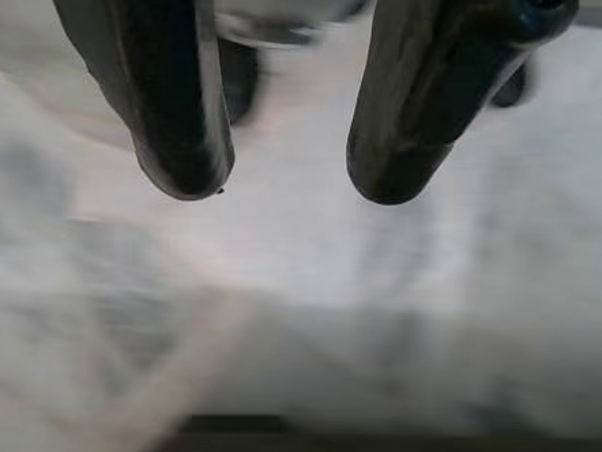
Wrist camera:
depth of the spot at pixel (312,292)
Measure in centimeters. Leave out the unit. 65.3
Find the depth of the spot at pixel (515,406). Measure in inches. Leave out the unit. 30.8
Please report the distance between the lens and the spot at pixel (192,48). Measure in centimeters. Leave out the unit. 6.0
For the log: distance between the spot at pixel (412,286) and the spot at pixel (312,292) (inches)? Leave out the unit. 5.0
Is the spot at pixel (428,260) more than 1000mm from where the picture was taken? Nope.
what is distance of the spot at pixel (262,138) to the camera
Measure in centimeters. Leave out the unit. 61.1
